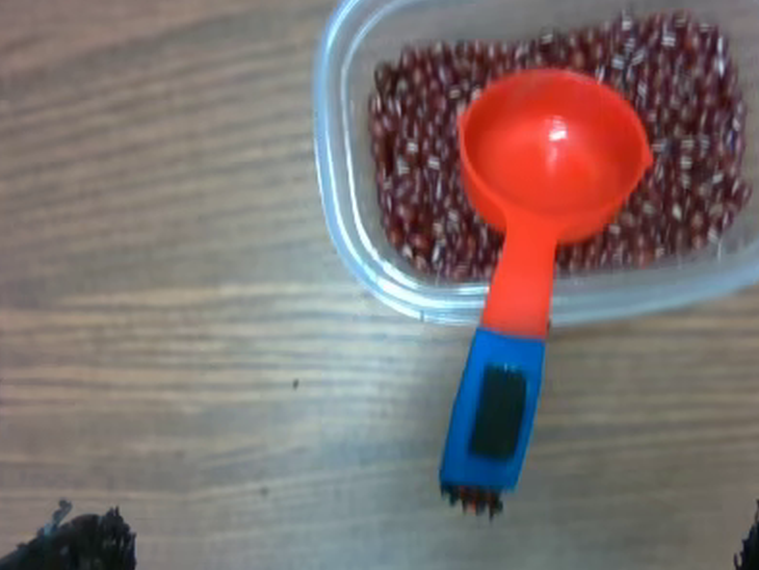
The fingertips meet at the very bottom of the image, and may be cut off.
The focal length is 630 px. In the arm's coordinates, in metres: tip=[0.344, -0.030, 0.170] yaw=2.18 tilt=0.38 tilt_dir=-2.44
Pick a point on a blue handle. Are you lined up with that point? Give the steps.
Blue handle: at (503, 374)
Going straight down, the gripper lands at: (452, 428)
Error right in the picture ~ 0.015 m
Error up in the picture ~ 0.015 m
Picture right, in the arm's axes = (cos(yaw), sin(yaw)) = (cos(2.18), sin(2.18)) = (-0.572, 0.820)
Picture up, in the arm's axes = (-sin(yaw), cos(yaw)) = (-0.820, -0.572)
Move = error right * picture right + error up * picture up = 0.015 * (-0.572, 0.820) + 0.015 * (-0.820, -0.572) = (-0.021, 0.004) m
New position = tip + move = (0.344, -0.030) + (-0.021, 0.004) = (0.323, -0.026) m
Distance to move = sqrt((-0.021)**2 + 0.004**2) = 0.021 m
Lined up (within 0.02 m)? 0.021 >= 0.02, so no
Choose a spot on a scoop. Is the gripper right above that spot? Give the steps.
Scoop: at (553, 147)
Going straight down, the gripper lands at: (452, 428)
Error right in the picture ~ 0.038 m
Error up in the picture ~ 0.094 m
Picture right, in the arm's axes = (cos(yaw), sin(yaw)) = (cos(2.18), sin(2.18)) = (-0.572, 0.820)
Picture up, in the arm's axes = (-sin(yaw), cos(yaw)) = (-0.820, -0.572)
Move = error right * picture right + error up * picture up = 0.038 * (-0.572, 0.820) + 0.094 * (-0.820, -0.572) = (-0.099, -0.023) m
New position = tip + move = (0.344, -0.030) + (-0.099, -0.023) = (0.245, -0.053) m
Distance to move = sqrt((-0.099)**2 + (-0.023)**2) = 0.102 m
Lined up (within 0.02 m)? 0.102 >= 0.02, so no
